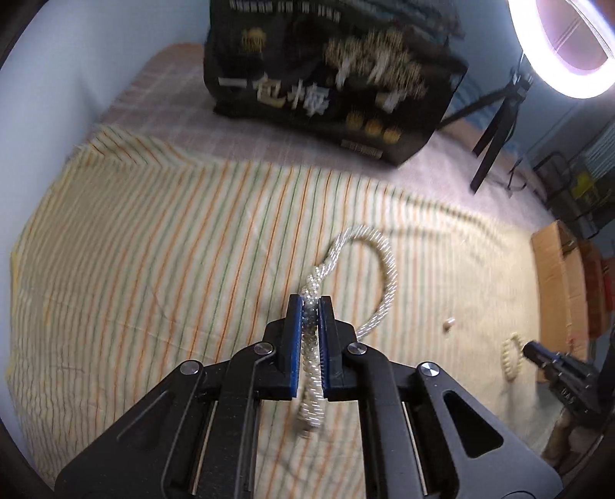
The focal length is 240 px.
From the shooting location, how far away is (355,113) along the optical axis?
198 millimetres

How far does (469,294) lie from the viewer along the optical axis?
0.203 metres

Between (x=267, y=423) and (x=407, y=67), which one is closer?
(x=267, y=423)

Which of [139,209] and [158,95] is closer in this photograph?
[139,209]

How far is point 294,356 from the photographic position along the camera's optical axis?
0.078m

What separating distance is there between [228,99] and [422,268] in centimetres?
25.6

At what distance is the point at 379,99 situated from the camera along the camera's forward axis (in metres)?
0.182

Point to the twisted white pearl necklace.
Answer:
[391, 284]

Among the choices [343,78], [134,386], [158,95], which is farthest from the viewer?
[158,95]

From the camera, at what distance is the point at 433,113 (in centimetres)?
17.8

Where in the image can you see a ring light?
(565, 42)

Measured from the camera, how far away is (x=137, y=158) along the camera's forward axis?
0.176 metres

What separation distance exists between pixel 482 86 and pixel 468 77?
588mm

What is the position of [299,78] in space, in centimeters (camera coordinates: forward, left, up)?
(17.9, 0.8, 14.9)

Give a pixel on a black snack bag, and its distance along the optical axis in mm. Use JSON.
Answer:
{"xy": [331, 81], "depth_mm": 177}

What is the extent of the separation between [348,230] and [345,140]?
9.9 cm

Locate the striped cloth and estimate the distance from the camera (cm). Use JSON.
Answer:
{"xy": [154, 250], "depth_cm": 15.2}

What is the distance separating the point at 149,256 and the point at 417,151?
267mm

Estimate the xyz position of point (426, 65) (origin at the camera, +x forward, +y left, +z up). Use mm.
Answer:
(141, -101, 151)

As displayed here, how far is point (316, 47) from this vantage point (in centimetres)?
15.1

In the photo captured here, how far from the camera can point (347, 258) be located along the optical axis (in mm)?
187
